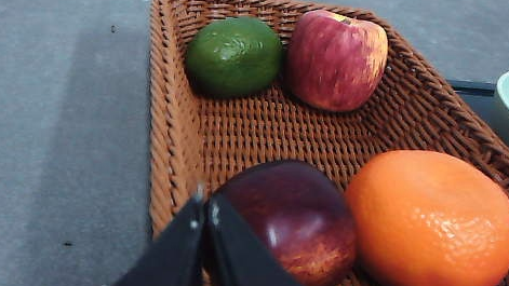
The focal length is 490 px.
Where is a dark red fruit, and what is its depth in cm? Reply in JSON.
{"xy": [295, 221], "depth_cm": 19.6}
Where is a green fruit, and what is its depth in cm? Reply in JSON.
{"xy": [233, 57], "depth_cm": 33.7}
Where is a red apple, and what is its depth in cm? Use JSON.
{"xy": [337, 59], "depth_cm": 33.6}
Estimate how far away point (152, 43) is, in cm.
31.4
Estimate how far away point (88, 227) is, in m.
0.26
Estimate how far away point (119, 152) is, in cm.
31.6
